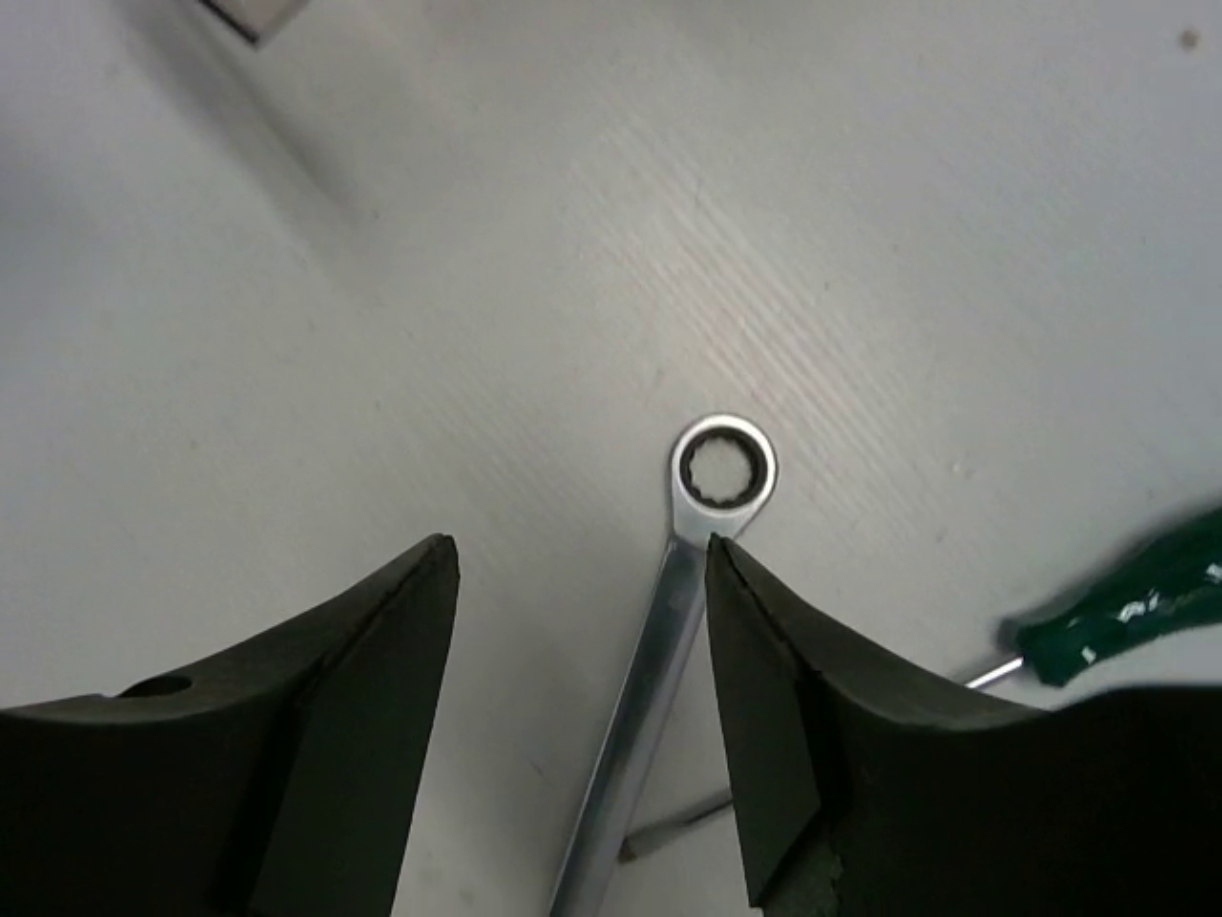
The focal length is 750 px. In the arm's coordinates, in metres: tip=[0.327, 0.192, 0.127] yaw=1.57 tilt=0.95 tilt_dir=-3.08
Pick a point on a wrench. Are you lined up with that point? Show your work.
Wrench: at (697, 516)
Going straight down, the gripper lands at: (620, 536)
Offset right in the image ≈ 0.027 m
Offset up in the image ≈ 0.007 m
Image right, in the arm's axes = (cos(yaw), sin(yaw)) = (cos(1.57), sin(1.57)) = (0.001, 1.000)
Image up, in the arm's axes = (-sin(yaw), cos(yaw)) = (-1.000, 0.001)
Move = offset right × image right + offset up × image up = 0.027 × (0.001, 1.000) + 0.007 × (-1.000, 0.001) = (-0.007, 0.027) m
Target = tip + move = (0.327, 0.192) + (-0.007, 0.027) = (0.320, 0.219) m
Distance to move = √((-0.007)² + 0.027²) = 0.028 m
Lined up (within 0.02 m)? 0.028 ≥ 0.02, so no
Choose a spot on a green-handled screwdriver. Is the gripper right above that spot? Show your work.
Green-handled screwdriver: at (1165, 591)
Going straight down, the gripper lands at: (620, 536)
Offset right in the image ≈ 0.166 m
Offset up in the image ≈ -0.015 m
Image right, in the arm's axes = (cos(yaw), sin(yaw)) = (cos(1.57), sin(1.57)) = (0.001, 1.000)
Image up, in the arm's axes = (-sin(yaw), cos(yaw)) = (-1.000, 0.001)
Move = offset right × image right + offset up × image up = 0.166 × (0.001, 1.000) + (-0.015) × (-1.000, 0.001) = (0.015, 0.166) m
Target = tip + move = (0.327, 0.192) + (0.015, 0.166) = (0.342, 0.358) m
Distance to move = √(0.015² + 0.166²) = 0.167 m
Lined up (within 0.02 m)? 0.167 ≥ 0.02, so no
